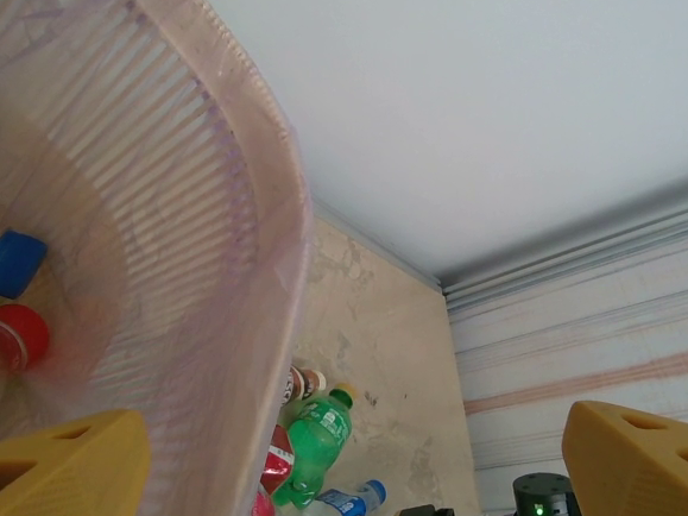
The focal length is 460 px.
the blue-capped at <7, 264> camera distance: 9 inches.
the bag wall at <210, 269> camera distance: 7 inches.
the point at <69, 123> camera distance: 8 inches.
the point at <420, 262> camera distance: 42 inches.
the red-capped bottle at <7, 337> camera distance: 9 inches.
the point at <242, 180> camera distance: 7 inches.
